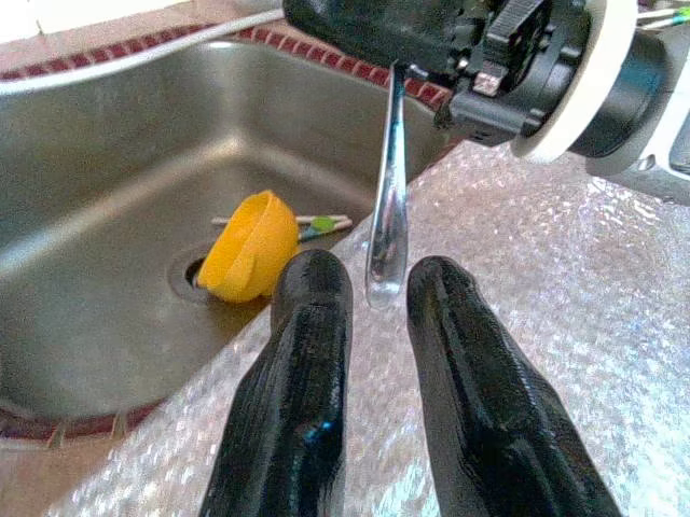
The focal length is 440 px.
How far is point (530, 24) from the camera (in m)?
0.145
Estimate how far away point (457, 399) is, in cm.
6.4
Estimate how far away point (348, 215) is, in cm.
50.8
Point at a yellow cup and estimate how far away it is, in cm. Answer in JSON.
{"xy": [243, 266], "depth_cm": 37.3}
